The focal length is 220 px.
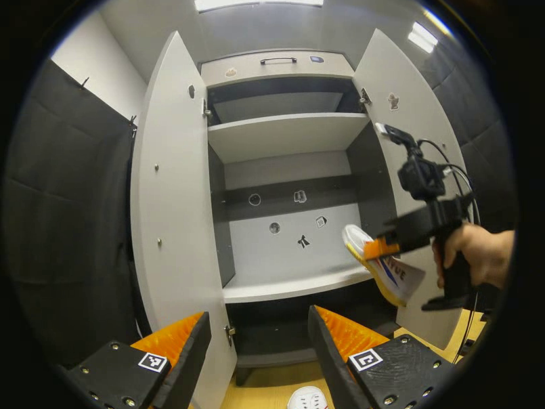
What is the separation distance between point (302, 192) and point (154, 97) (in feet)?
1.839

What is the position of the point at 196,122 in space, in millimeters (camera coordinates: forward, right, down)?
(425, -165, -208)

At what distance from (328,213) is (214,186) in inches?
14.67

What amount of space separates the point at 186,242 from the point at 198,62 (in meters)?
0.675

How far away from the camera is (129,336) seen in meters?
0.732

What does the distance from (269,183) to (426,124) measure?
522 mm

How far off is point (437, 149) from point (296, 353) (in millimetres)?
579

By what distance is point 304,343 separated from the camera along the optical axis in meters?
0.432

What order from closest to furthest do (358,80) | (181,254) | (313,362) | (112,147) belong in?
1. (181,254)
2. (313,362)
3. (358,80)
4. (112,147)

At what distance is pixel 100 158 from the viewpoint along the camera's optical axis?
3.135 ft

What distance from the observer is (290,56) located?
1.827 ft

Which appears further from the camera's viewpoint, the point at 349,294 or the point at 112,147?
the point at 112,147

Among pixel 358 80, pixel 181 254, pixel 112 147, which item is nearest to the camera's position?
pixel 181 254

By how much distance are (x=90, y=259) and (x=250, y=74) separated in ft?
3.925

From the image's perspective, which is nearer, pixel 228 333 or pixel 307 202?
pixel 228 333

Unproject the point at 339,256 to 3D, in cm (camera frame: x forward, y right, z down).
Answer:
(66.1, 22.0, 18.9)

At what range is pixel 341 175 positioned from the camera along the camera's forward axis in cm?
71.0

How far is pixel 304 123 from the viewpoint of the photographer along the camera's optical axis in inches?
21.82

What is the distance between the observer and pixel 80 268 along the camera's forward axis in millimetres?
704

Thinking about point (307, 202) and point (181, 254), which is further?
point (307, 202)

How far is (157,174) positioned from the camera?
9.27 inches

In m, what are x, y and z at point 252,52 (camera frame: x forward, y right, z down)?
(0.558, -0.056, -0.588)

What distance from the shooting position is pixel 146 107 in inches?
8.42
